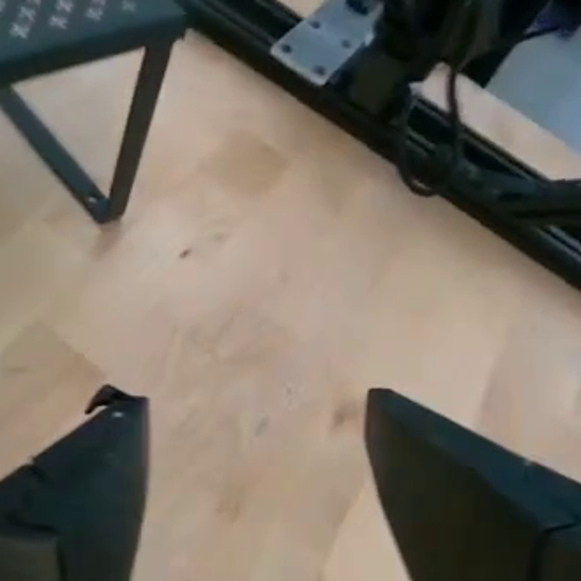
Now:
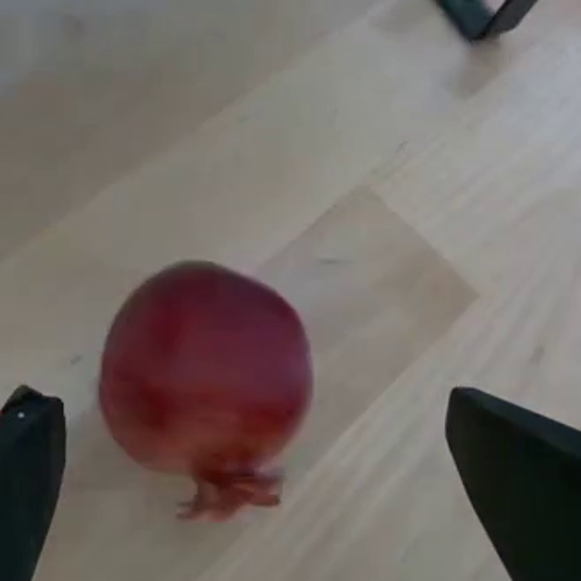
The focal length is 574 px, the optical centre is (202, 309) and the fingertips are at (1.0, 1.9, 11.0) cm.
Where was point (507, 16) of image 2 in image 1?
[116, 205]
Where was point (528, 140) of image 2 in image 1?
[137, 279]
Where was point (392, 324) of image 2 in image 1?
[58, 400]
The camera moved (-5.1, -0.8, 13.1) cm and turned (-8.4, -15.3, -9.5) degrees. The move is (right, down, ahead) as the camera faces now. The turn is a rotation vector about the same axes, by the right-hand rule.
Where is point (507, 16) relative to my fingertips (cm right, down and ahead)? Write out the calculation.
Same point in image 1: (116, 205)
Lens distortion: small
Corrected for the turn = (116, 205) rotated by (8.4, 15.3, 9.5) degrees = (296, 114)
Parallax in x = 296 - 507 = -211 px
Pixels from centre = 296 - 202 = 94 px
Depth = (focal length * move right - pixels from centre * move ahead) / parallax = (574 * (-5.1) - 94 * 13.1) / (-211) = (-2927.4 - 1231.4) / (-211) = -4158.8 / (-211) = 19.7 cm
Right of the camera ≈ 10.6 cm
Down from the camera ≈ -10.2 cm
Offset = (right, down, depth) - fingertips = (10.6, -10.2, 19.7) - (1.0, 1.9, 11.0) = (9.6, -12.1, 8.7) cm
Between the fingers? no
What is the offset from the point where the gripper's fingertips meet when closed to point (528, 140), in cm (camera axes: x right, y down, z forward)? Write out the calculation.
Same point in image 1: (137, 279)
Lens distortion: small
Corrected for the turn = (137, 279) rotated by (8.4, 15.3, 9.5) degrees = (304, 195)
Parallax in x = 304 - 528 = -224 px
Pixels from centre = 304 - 202 = 102 px
Depth = (focal length * move right - pixels from centre * move ahead) / parallax = (574 * (-5.1) - 102 * 13.1) / (-224) = (-2927.4 - 1336.2) / (-224) = -4263.6 / (-224) = 19.0 cm
Right of the camera ≈ 10.9 cm
Down from the camera ≈ -5.7 cm
Offset = (right, down, depth) - fingertips = (10.9, -5.7, 19.0) - (1.0, 1.9, 11.0) = (9.9, -7.6, 8.0) cm
Between the fingers? no
